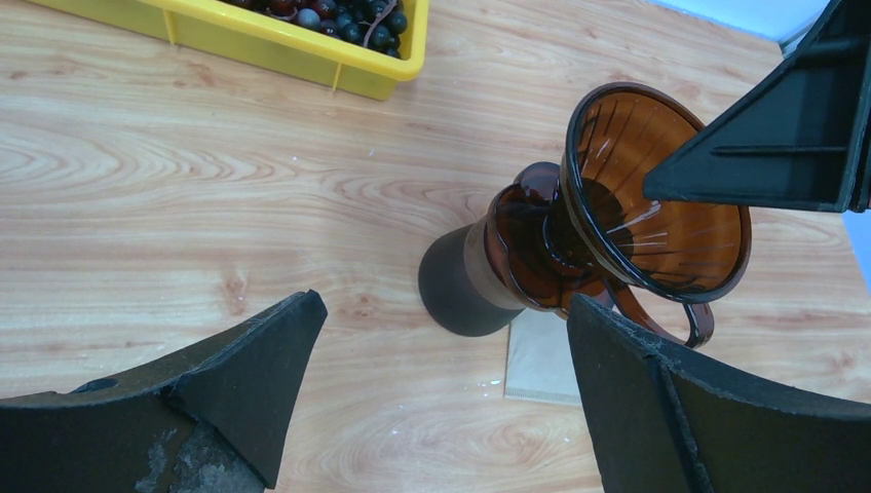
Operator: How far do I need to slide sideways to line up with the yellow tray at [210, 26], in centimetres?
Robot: left 17.2 centimetres
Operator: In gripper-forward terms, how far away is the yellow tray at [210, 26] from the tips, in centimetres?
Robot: 25.2 centimetres
